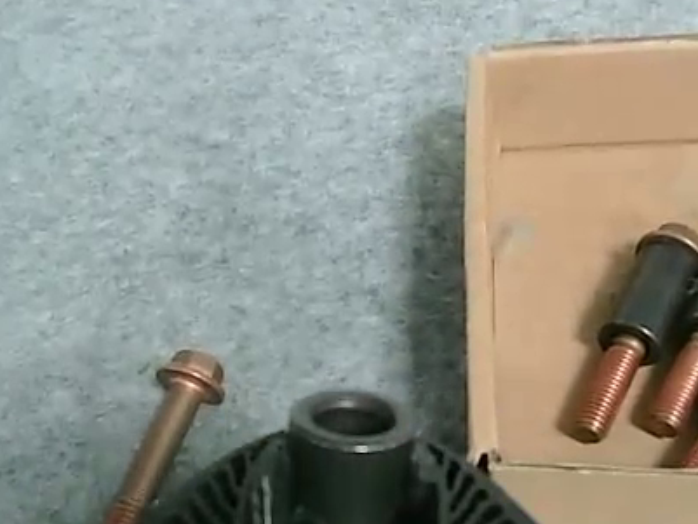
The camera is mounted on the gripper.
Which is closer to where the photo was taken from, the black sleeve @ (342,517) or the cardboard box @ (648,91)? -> The black sleeve.
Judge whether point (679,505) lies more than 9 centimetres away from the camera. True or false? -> True.
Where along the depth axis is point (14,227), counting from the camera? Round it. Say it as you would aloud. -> Thirty centimetres.
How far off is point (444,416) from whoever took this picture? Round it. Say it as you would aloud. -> Twenty-two centimetres.
